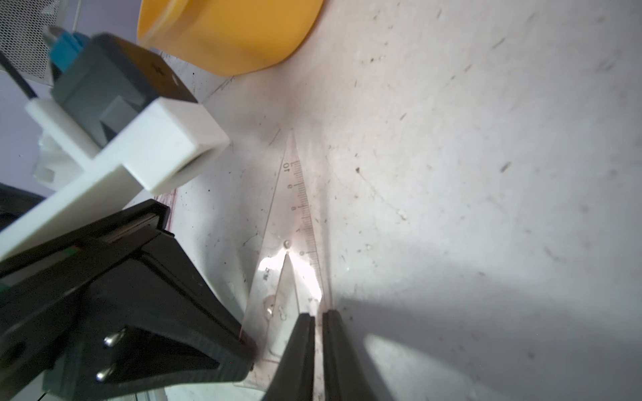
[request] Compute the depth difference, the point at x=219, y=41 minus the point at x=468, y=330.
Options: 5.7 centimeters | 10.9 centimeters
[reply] 5.7 centimeters
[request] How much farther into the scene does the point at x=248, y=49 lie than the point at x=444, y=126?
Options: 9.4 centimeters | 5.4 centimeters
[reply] 5.4 centimeters
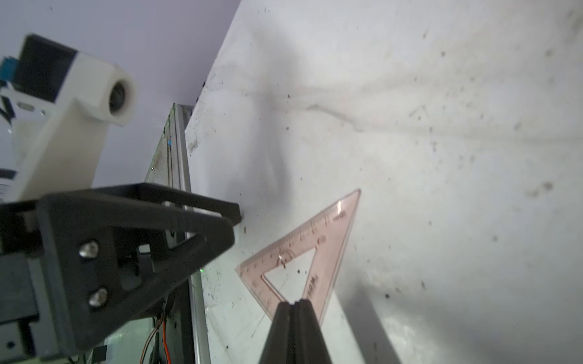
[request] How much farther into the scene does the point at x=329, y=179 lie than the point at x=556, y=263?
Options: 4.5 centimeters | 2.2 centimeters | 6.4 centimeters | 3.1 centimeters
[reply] 6.4 centimeters
